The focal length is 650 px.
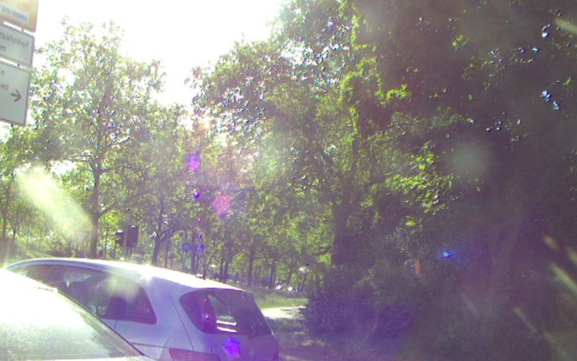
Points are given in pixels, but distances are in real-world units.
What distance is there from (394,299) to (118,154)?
2332 centimetres

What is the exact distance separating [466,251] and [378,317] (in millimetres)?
3349

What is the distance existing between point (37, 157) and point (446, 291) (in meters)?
22.7

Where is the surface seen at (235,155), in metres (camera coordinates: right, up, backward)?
(-2.48, 1.06, -30.32)

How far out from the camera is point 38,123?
33.3m

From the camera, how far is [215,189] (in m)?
32.0

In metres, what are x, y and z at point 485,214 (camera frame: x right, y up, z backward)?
(3.80, -0.68, -13.51)

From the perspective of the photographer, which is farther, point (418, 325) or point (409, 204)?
point (418, 325)

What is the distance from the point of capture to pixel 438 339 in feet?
50.4

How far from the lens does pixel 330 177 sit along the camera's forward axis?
3011 centimetres

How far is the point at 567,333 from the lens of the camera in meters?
13.4

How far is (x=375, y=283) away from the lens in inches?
678

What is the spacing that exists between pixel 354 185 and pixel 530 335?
15784mm

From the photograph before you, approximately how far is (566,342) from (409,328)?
145 inches

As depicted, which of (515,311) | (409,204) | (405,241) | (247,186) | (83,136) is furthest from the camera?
(83,136)

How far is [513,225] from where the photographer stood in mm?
13633

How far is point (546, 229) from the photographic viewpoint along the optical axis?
646 inches

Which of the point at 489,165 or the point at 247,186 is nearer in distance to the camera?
the point at 489,165

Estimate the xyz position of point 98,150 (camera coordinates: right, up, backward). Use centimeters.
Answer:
(-1057, 160, -3597)

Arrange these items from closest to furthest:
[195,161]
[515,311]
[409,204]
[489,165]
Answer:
[489,165] → [409,204] → [515,311] → [195,161]

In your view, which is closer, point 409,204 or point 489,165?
point 489,165

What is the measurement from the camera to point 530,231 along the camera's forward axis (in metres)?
16.2

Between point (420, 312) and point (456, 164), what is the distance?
16.9 ft
